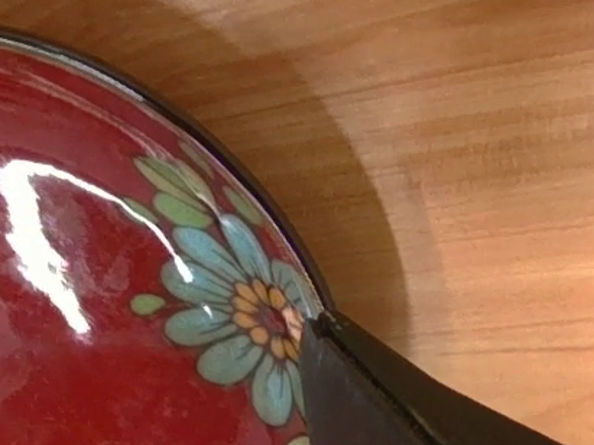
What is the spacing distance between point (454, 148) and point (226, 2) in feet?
0.156

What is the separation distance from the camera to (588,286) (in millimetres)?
176

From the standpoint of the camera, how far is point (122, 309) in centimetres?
19.4

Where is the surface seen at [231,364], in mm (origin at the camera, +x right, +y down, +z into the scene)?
(-14, 29, 193)

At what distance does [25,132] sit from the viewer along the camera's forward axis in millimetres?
175

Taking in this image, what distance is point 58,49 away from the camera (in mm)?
159

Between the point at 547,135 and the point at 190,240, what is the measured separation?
0.066m

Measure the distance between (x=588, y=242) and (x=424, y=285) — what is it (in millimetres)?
30

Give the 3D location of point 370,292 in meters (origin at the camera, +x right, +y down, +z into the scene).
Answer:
(0.013, 0.014, 0.187)

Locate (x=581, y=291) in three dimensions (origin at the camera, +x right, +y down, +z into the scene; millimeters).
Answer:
(49, 12, 176)

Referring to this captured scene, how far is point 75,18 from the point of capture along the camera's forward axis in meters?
0.174

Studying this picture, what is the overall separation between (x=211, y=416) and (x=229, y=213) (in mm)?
53

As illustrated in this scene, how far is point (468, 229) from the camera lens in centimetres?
17.6

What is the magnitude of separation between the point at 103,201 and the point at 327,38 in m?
0.054

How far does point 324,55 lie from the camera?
0.167 metres

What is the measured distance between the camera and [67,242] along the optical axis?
0.189 meters

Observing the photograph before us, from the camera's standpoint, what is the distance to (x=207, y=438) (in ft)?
0.662
